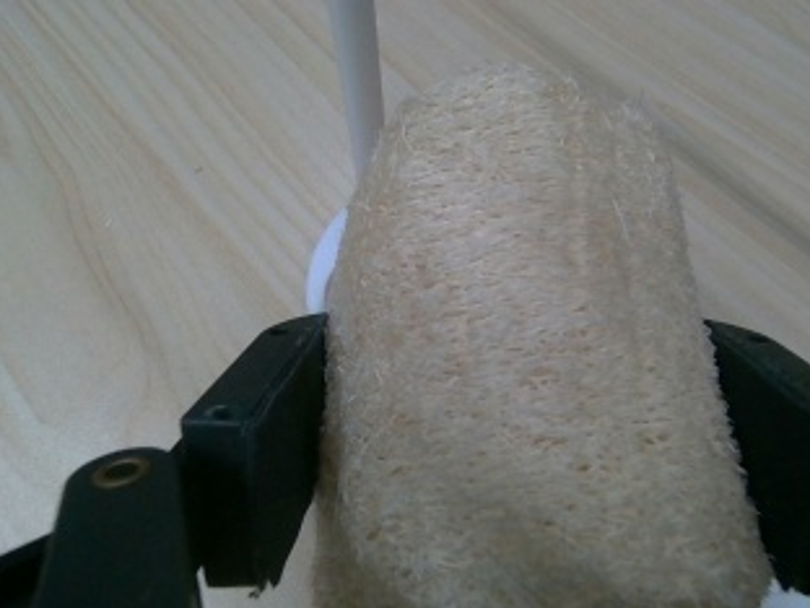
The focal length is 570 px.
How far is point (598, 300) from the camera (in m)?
0.077
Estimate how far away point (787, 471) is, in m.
0.071
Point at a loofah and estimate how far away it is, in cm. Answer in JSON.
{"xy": [533, 500], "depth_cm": 6.5}
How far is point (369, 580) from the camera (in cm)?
6.6
